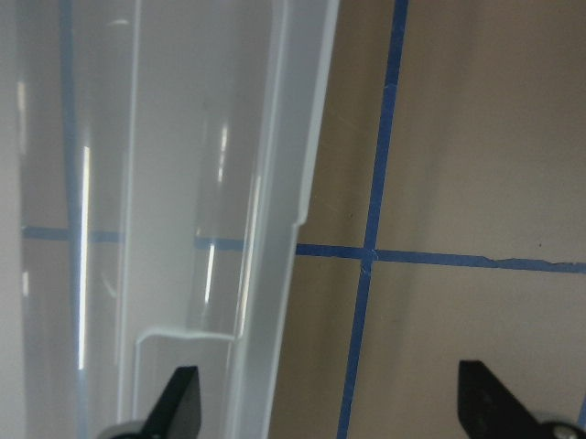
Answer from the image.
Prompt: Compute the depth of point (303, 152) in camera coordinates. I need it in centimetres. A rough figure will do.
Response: About 33 centimetres.

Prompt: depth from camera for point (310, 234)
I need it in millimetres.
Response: The camera is 350 millimetres from point (310, 234).

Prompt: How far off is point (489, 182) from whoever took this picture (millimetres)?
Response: Depth: 349 millimetres.

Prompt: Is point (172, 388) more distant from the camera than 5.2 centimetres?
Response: yes

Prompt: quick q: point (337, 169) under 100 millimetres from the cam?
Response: no

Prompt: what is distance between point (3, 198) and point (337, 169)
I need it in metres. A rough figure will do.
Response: My estimate is 0.26 metres.

